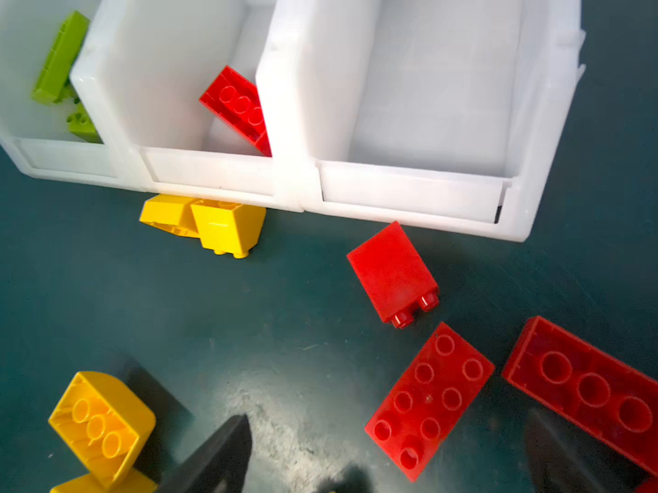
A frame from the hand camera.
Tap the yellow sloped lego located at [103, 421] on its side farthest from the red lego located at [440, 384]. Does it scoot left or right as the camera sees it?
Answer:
Right
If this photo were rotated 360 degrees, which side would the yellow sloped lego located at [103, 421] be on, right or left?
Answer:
Left
